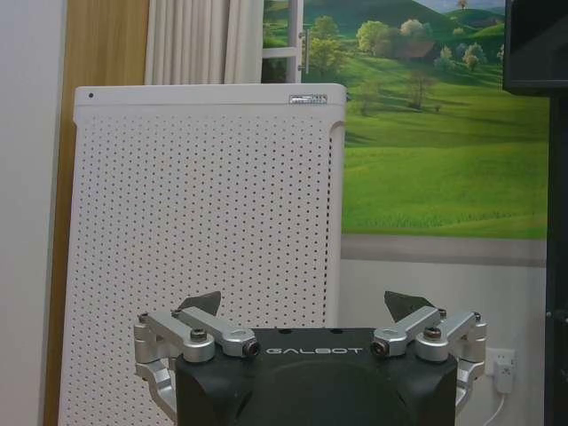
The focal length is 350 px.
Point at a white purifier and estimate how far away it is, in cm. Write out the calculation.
Location: (208, 185)
Opposite edges: (69, 250), (338, 260)
Size in the image = sqrt((338 - 69)^2 + (260 - 250)^2) = 269 px
Actual size: about 54.3 cm
Depth = focal length * actual size / size in the image = 350 * 54.3 / 269 = 70.7 cm
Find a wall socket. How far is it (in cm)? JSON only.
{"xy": [503, 355], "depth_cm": 107.1}
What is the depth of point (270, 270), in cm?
65.7
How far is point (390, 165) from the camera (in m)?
1.145
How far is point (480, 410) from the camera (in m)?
1.087
